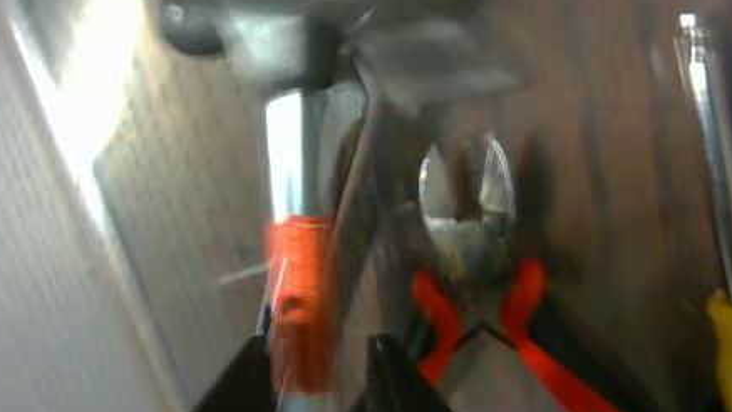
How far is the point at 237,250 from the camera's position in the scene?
0.13m

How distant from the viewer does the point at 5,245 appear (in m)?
0.14

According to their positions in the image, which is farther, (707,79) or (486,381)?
(486,381)

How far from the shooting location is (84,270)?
140 millimetres

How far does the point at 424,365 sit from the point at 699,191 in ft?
0.21

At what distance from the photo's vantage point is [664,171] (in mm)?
109

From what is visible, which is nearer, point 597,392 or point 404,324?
point 597,392

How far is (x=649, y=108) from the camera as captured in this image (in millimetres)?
106

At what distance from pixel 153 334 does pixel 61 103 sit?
6.4 cm

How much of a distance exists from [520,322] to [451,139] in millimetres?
38

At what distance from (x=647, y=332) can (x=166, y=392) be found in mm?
120

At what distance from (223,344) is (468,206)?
2.84 inches

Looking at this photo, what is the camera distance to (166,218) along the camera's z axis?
13.1 centimetres

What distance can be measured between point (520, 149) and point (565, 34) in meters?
0.02

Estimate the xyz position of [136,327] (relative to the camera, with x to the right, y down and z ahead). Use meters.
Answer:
(-0.062, 0.033, 0.143)

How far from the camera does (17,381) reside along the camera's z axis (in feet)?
0.51

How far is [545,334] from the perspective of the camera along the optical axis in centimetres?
10.7

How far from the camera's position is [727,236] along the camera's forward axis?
111 millimetres

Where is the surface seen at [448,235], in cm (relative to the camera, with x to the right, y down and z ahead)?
(1.7, 0.6, 11.6)

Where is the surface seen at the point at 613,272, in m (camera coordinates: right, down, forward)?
(0.051, 0.013, 0.117)
